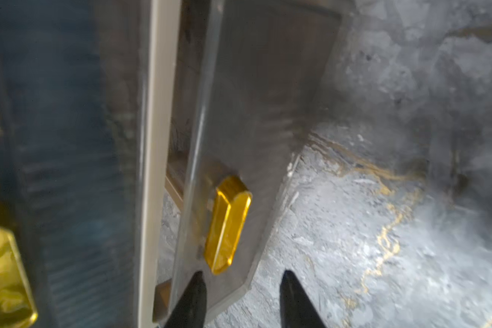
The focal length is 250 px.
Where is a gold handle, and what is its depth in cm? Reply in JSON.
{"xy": [232, 202], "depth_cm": 9.8}
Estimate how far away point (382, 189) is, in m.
0.116
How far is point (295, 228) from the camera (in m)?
0.161
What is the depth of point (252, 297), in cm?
20.9
